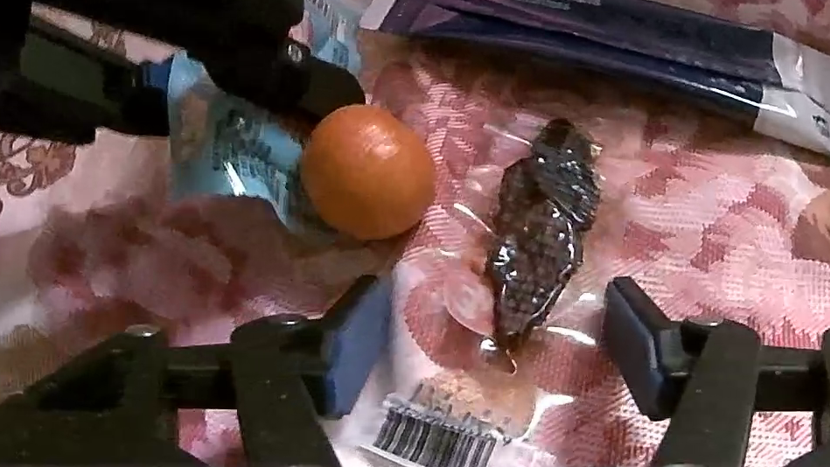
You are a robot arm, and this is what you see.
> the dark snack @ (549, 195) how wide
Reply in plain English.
Around 0.024 m, I'd say.
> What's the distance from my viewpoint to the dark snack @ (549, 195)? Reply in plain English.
0.171 m.
